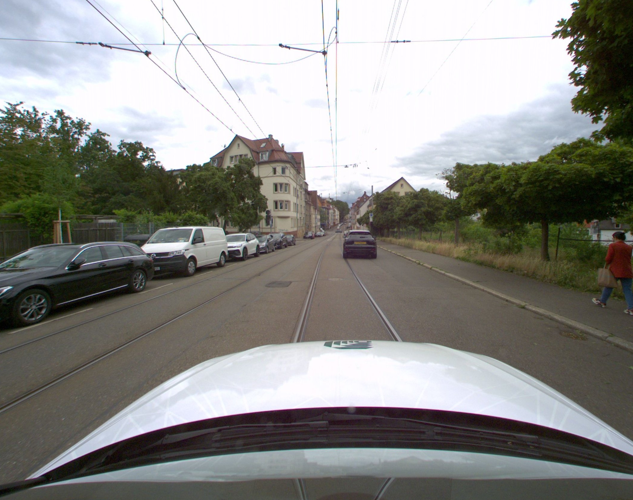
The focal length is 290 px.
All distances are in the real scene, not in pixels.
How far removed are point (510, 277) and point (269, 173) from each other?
2035 inches

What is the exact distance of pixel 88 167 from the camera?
51027 millimetres

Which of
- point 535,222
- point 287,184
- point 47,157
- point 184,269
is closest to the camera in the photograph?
point 535,222

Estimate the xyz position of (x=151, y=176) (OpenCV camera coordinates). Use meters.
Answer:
(-21.66, -9.84, 40.52)

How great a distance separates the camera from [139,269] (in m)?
9.02

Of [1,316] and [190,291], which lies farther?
[190,291]

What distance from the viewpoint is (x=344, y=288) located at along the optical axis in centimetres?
800

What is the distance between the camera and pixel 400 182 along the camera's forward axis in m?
65.1

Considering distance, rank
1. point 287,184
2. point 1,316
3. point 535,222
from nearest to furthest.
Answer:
point 1,316 < point 535,222 < point 287,184

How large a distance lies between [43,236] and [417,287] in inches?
760

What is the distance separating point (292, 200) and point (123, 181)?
27.8m

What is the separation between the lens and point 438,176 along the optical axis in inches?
703

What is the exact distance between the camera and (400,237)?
3412 cm

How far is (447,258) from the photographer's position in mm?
15407

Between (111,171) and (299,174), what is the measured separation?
118 feet

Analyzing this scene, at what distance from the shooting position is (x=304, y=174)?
77269mm

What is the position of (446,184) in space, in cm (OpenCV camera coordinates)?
(856, -422, 1804)

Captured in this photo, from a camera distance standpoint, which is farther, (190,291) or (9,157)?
(9,157)

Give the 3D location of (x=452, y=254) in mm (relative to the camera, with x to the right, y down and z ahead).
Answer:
(7910, 275, 16208)

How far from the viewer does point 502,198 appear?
27.6 ft

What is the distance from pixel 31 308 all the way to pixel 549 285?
1174cm

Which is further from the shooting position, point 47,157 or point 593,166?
point 47,157

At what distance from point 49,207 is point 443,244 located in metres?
22.2
